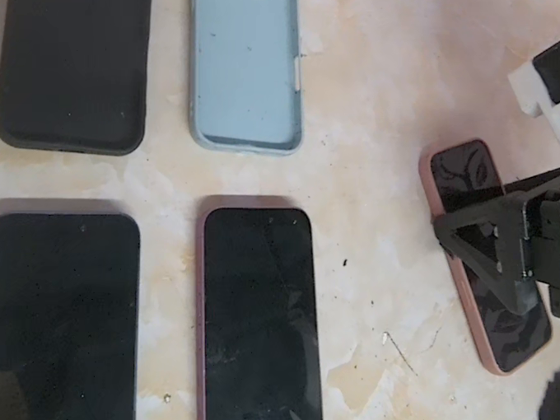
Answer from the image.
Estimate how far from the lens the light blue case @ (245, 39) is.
345 mm
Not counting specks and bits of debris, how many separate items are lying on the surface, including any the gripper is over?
Five items
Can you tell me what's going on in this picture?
Several phones and phone cases are laid out on a mottled cream surface, with a black gripper over a pink-edged phone on the right.
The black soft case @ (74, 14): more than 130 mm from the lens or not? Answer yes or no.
Yes
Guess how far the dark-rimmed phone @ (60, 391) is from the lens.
265 mm
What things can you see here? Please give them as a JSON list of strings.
["black phone case", "light blue phone case", "dark-rimmed phone", "pinkish-rimmed phone", "phone in a pink case", "black gripper", "mottled cream surface"]
